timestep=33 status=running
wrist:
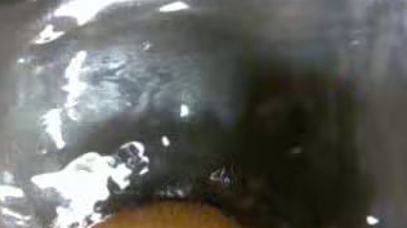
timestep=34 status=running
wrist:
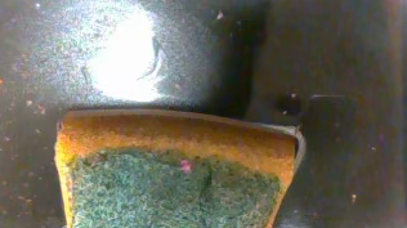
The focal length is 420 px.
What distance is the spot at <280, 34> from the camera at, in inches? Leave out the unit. 4.1
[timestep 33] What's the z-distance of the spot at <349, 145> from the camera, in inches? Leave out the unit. 3.8
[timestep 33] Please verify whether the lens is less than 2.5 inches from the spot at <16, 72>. No.
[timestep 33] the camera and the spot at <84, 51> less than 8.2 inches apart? Yes.
